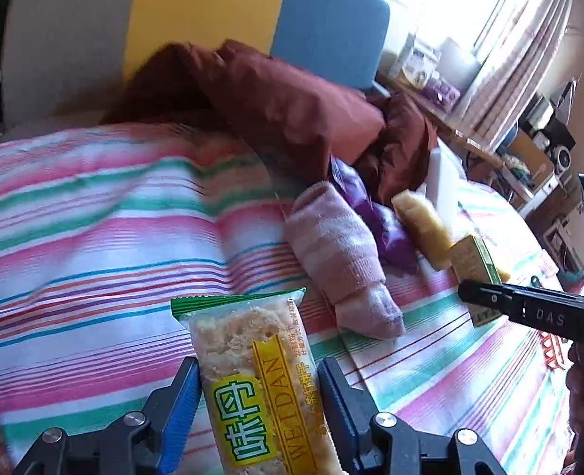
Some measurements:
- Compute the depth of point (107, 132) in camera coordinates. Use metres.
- 0.23 m
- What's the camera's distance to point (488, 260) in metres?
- 0.21 m
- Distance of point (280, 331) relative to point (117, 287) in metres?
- 0.10 m
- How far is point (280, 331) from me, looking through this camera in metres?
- 0.10 m
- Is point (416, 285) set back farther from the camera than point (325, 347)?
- yes
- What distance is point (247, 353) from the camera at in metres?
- 0.10 m
